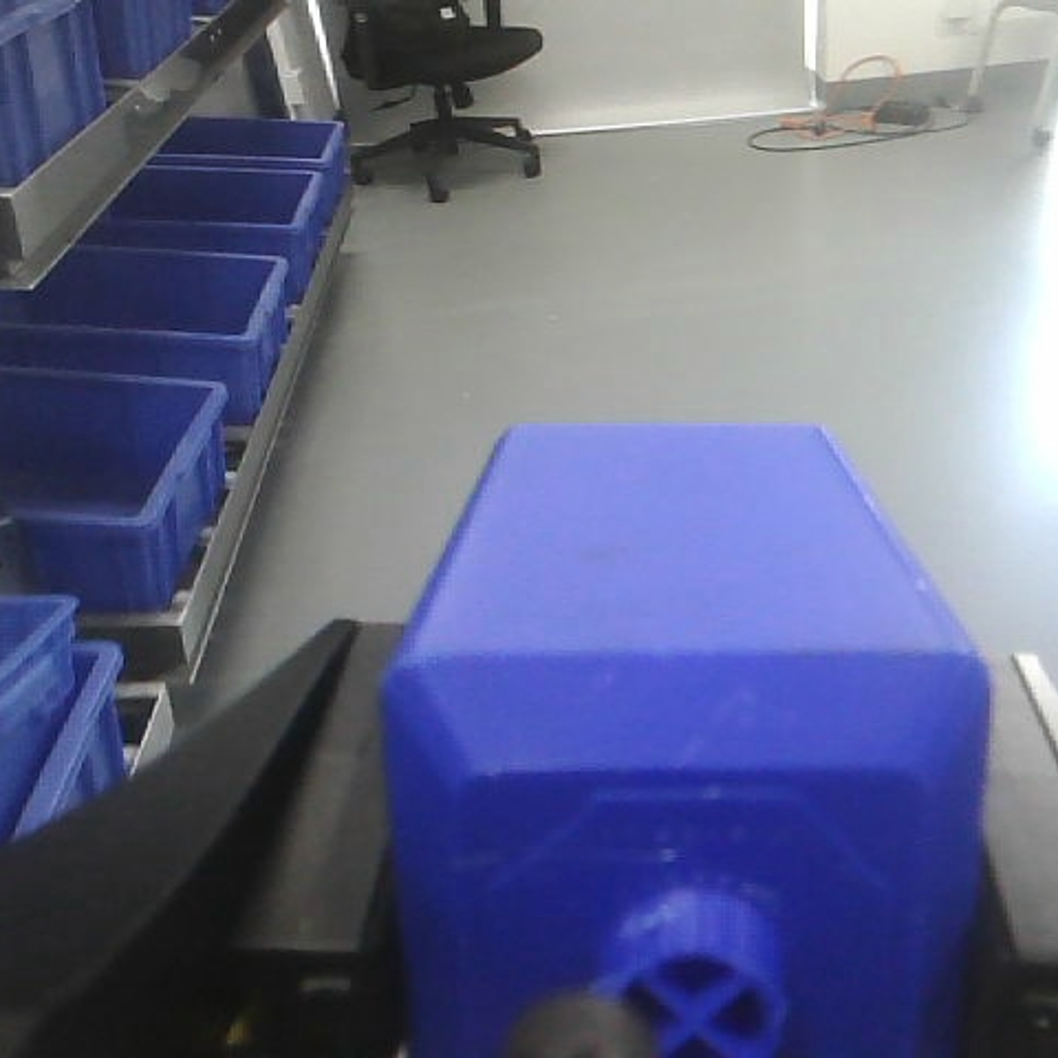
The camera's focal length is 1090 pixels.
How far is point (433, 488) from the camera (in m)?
2.011
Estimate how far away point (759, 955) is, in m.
0.076
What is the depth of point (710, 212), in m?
3.125
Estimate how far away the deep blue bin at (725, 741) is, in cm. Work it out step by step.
True span: about 4.4 cm
Edge pixels: (386, 741), (986, 741)
Span in pixels = 986 - 386 = 600 px
Depth = focal length * true span / span in pixels = 1090 * 4.4 / 600 = 8.0 cm
